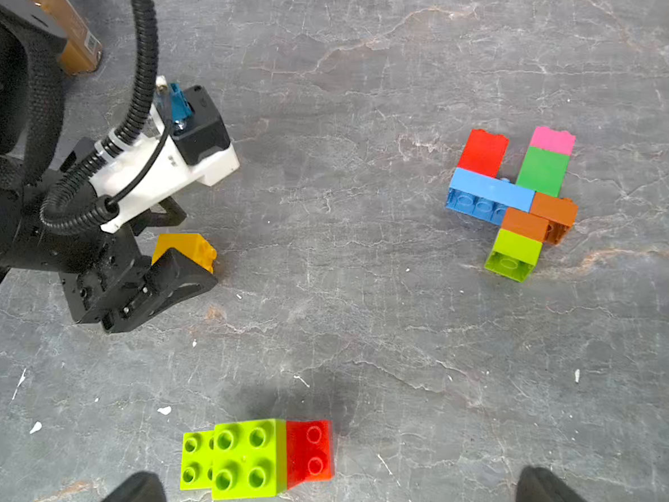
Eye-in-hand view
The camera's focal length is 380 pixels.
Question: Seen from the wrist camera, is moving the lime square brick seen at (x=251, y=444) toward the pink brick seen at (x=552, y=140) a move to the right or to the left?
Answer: Right

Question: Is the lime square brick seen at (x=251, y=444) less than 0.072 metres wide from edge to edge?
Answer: Yes

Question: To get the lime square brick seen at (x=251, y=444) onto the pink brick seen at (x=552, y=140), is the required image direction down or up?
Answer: Up

